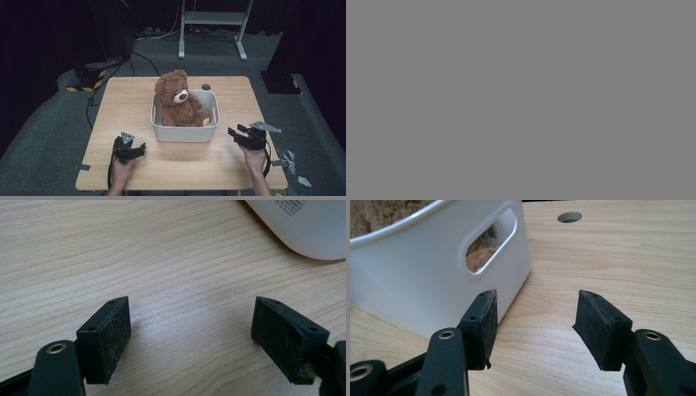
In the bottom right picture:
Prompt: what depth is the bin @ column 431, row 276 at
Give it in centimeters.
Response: Around 11.8 centimeters

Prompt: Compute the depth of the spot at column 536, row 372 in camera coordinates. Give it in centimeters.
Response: Around 17.6 centimeters

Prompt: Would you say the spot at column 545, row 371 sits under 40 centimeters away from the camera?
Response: Yes

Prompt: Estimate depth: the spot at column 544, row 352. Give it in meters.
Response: Around 0.188 meters

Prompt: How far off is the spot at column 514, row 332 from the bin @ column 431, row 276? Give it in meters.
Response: Around 0.120 meters

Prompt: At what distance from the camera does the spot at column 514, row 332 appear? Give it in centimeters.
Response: Around 21.1 centimeters

